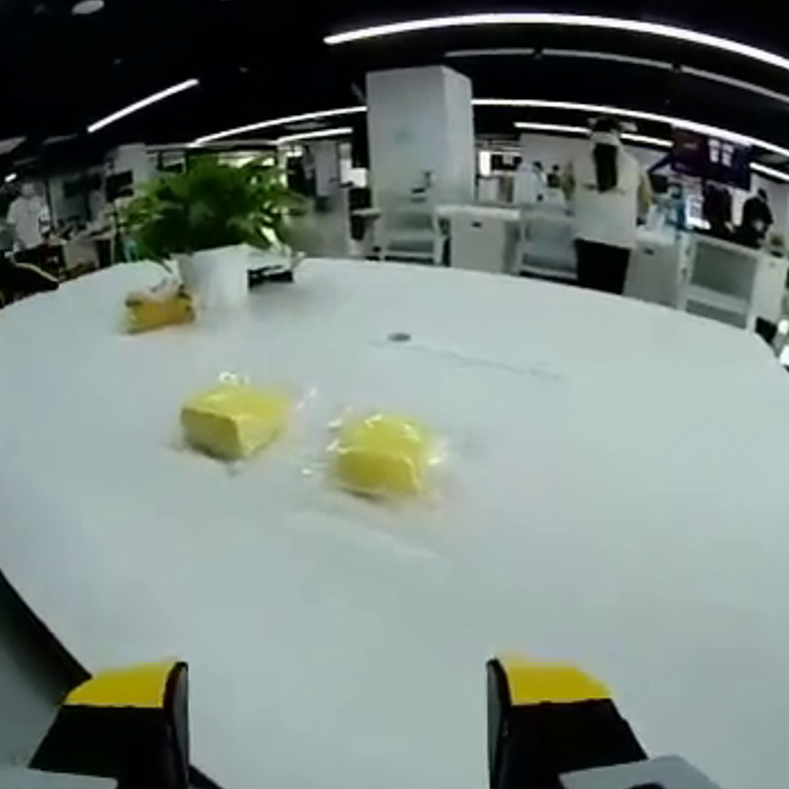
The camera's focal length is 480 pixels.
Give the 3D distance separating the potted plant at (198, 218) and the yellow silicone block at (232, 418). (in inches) 22.5 inches.
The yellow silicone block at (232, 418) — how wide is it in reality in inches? 4.0 inches.
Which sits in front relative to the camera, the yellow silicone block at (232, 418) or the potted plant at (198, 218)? The yellow silicone block.
